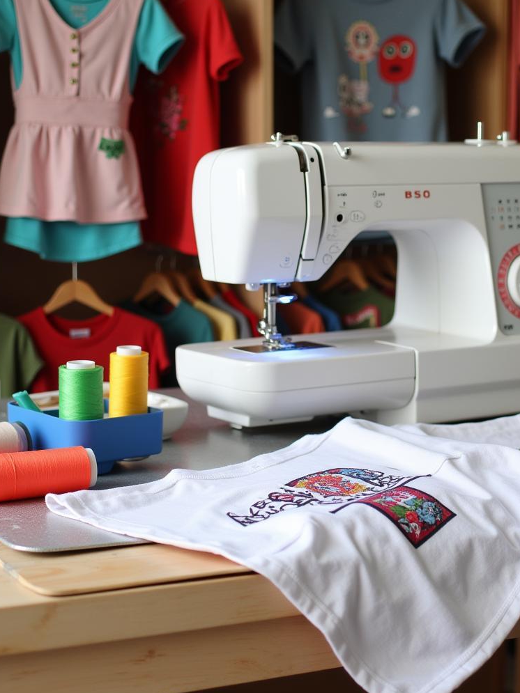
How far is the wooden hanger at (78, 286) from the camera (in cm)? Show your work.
Edges: (42, 307), (114, 307)
Physical span ≈ 17.2 cm
Apparent span = 114 - 42 = 72 px
Focal length ≈ 1020 px
Distance = focal length · physical span / apparent span = 1020 · 17.2 / 72 = 243.7 cm
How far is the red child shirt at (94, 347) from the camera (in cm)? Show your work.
Edges: (37, 349), (165, 347)
Physical span ≈ 31.6 cm
Apparent span = √((165 - 37)² + (349 - 347)²) = 128 px
Distance = focal length · physical span / apparent span = 1020 · 31.6 / 128 = 251.8 cm
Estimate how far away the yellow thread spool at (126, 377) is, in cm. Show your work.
Edges: (129, 345), (128, 416)
Physical span ≈ 9.0 cm
Apparent span = √((129 - 128)² + (416 - 345)²) = 71 px
Distance = focal length · physical span / apparent span = 1020 · 9.0 / 71 = 129.3 cm
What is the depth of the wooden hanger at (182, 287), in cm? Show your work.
Edges: (170, 270), (193, 304)
Physical span ≈ 10.7 cm
Apparent span = √((193 - 170)² + (304 - 270)²) = 41 px
Distance = focal length · physical span / apparent span = 1020 · 10.7 / 41 = 266.2 cm
